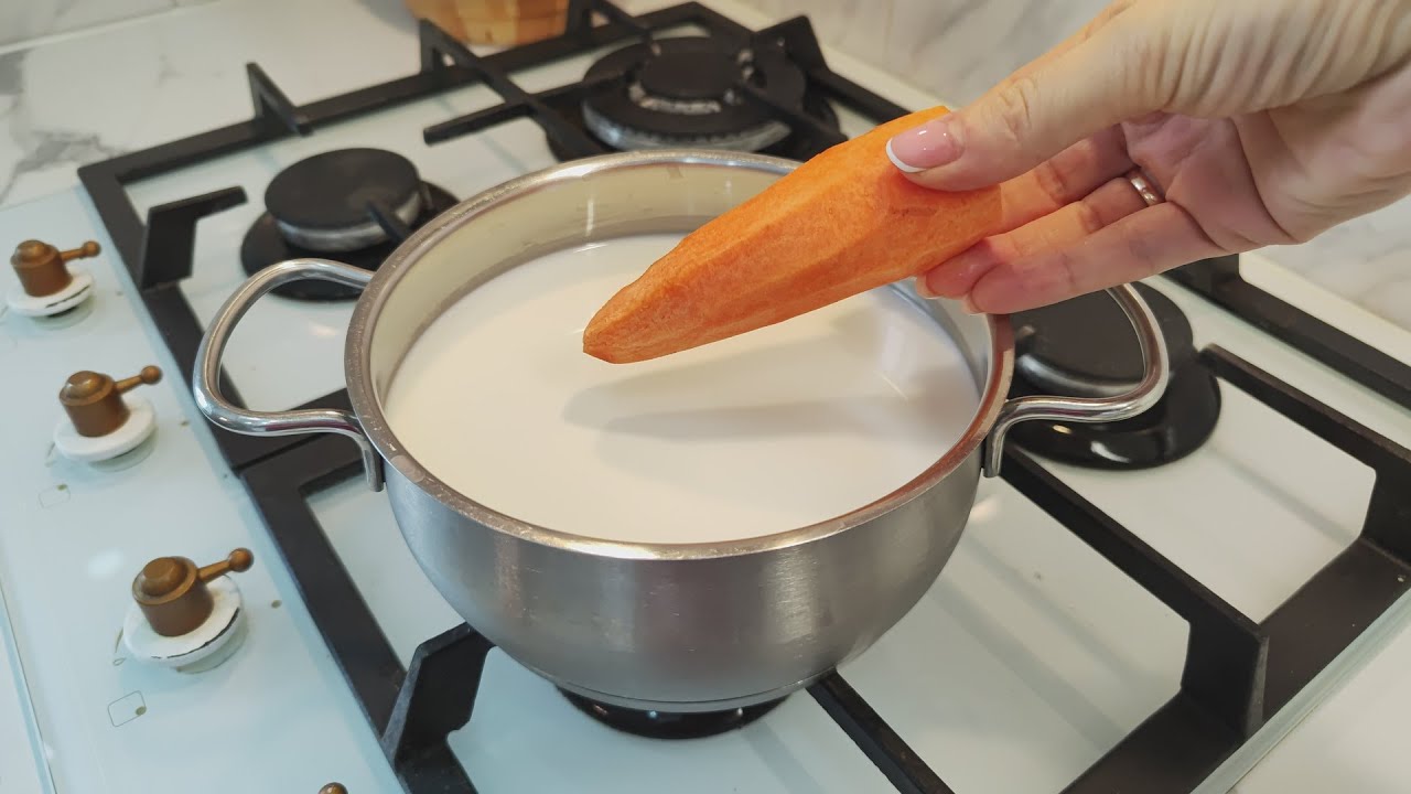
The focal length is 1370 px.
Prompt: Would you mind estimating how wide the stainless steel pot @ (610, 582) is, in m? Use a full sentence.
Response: Width-wise, the stainless steel pot @ (610, 582) comes in at 0.214 m.

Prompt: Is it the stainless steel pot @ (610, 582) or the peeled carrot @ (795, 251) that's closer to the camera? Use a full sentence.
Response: In this photo, of the stainless steel pot @ (610, 582) and the peeled carrot @ (795, 251), the one closer to the camera is the stainless steel pot.

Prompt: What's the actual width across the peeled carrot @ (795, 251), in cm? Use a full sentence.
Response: To grasp the peeled carrot @ (795, 251), the gripper must open about 4.0 cm.

